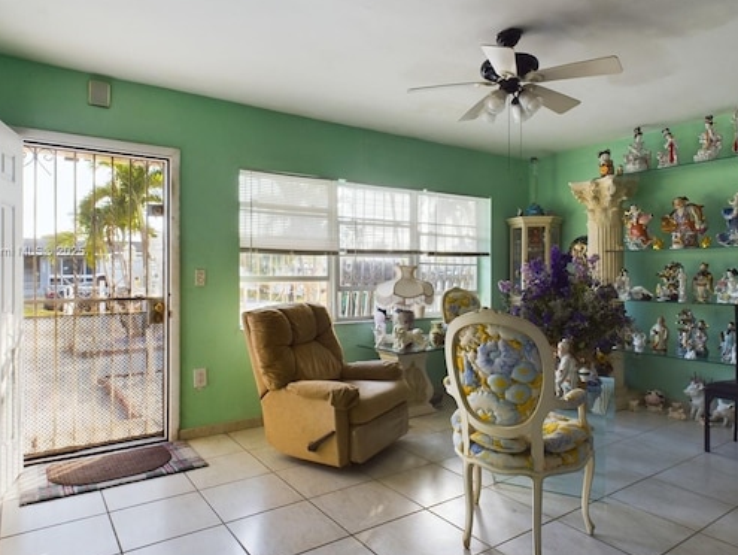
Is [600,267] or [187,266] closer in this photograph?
[187,266]

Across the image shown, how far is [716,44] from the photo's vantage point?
282cm

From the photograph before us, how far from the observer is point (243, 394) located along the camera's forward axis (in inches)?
157

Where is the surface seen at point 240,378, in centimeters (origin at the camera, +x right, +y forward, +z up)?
(-98, 397, -77)

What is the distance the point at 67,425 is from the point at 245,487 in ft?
5.65

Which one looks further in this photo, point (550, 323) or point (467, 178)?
point (467, 178)

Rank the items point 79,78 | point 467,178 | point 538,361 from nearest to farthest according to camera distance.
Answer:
point 538,361, point 79,78, point 467,178

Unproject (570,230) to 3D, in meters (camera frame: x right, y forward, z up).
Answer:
(2.19, 5.52, 0.52)

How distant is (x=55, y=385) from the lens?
380cm

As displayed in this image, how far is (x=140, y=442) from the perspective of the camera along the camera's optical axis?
3.68 m

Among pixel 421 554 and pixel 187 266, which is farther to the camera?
pixel 187 266

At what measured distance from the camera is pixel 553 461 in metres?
2.25

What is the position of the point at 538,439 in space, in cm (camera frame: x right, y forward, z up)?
(72, 219, -68)

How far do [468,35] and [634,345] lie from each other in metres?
3.20

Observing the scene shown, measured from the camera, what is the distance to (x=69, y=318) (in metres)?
3.81

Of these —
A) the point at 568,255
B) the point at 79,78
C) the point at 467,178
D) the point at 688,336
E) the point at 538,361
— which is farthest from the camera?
the point at 467,178

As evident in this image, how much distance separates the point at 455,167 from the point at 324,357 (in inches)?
105

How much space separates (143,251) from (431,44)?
2745 millimetres

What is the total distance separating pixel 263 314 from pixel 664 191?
12.5 feet

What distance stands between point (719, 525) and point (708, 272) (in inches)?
96.5

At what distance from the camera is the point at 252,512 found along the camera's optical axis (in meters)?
2.66

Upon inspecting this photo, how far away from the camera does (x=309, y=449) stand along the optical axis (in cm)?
318

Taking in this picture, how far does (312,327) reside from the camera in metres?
3.70
